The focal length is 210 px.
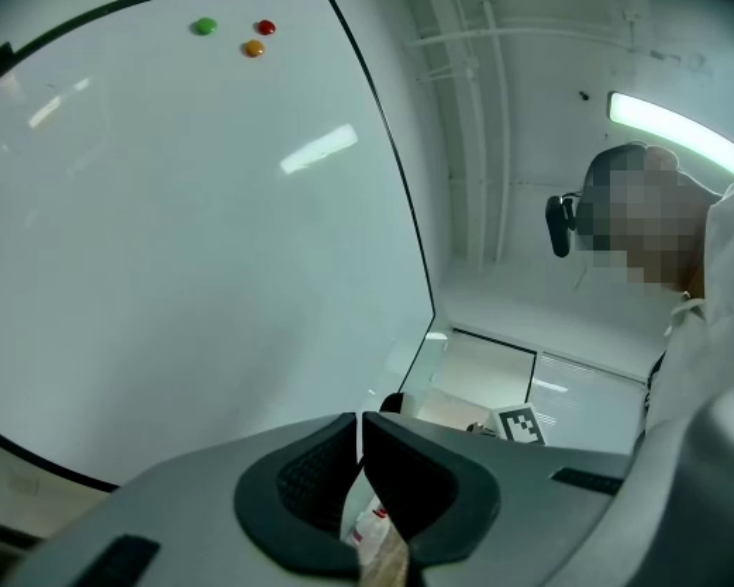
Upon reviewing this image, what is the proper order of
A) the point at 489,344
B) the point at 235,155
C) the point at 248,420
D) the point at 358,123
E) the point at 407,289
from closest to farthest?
the point at 235,155 → the point at 248,420 → the point at 358,123 → the point at 407,289 → the point at 489,344

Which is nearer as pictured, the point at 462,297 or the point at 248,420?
the point at 248,420

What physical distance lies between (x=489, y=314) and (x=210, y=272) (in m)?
2.60

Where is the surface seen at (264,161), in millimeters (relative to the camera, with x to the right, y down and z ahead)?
(-142, -192, 260)

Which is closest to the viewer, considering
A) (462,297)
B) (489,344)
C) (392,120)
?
(392,120)

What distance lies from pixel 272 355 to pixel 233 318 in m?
0.10

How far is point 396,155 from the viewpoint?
0.53m

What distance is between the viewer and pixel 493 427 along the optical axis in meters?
0.20

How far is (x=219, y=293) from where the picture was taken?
9.44 inches

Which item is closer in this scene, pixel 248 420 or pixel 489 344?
pixel 248 420

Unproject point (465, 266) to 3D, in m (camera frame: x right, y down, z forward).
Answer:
(1.306, -0.368, 2.703)

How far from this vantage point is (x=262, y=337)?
0.30 m

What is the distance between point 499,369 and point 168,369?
2.50 m

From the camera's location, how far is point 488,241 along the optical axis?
2.51m

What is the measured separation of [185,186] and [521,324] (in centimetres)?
276.7

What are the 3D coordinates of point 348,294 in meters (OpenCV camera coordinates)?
(-0.040, 0.003, 0.462)

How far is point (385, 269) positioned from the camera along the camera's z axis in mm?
571

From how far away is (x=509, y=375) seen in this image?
6.165ft

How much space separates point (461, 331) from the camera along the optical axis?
7.253 feet

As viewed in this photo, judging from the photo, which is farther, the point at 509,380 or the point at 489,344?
the point at 489,344

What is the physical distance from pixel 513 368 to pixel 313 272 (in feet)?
7.78

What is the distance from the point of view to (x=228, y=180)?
227 mm

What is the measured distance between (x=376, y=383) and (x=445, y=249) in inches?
88.59
